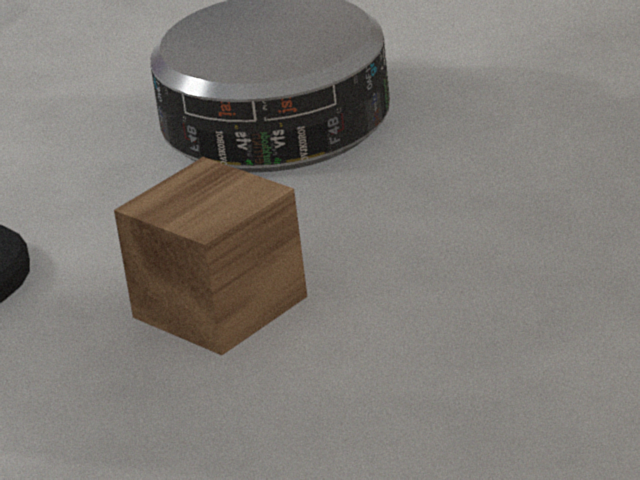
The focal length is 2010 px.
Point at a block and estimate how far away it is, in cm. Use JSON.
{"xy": [212, 254], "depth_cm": 59.5}
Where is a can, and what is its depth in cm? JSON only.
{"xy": [271, 82], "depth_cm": 69.2}
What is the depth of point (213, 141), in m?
0.705
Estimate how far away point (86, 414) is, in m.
0.592
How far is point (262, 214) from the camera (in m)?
0.608
